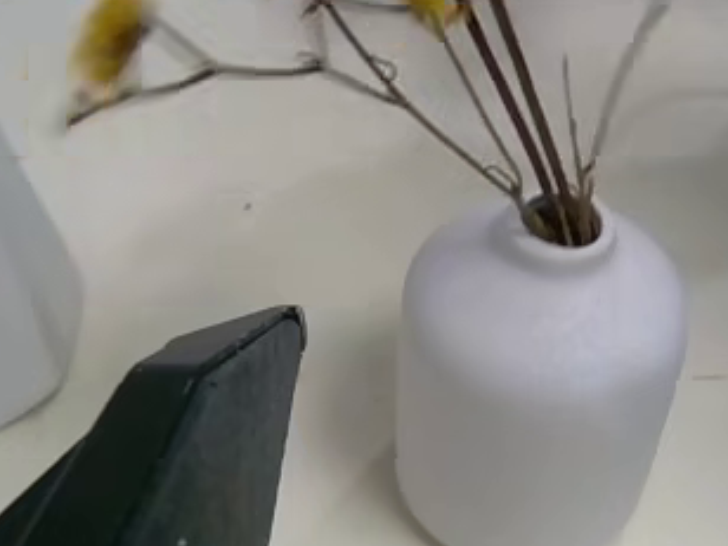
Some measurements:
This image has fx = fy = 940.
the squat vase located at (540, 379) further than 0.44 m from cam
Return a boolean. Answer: false
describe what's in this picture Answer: A white vase holding dried stems with some yellow blooms stands on a pale surface, with a dark gripper finger at the lower left and part of a white object at the left edge.
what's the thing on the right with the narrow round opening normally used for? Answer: holding flowers or stems
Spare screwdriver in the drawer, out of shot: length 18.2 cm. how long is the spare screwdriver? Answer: 18.2 cm
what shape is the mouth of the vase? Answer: round
